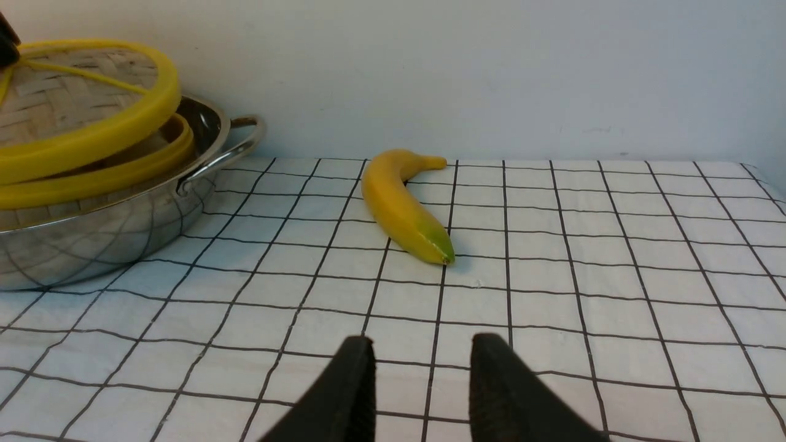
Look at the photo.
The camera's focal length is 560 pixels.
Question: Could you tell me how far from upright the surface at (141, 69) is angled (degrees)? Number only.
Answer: 76

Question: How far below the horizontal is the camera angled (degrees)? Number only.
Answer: 31

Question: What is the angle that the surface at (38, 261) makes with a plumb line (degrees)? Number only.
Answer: 23

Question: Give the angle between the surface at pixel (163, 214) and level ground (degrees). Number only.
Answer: 65

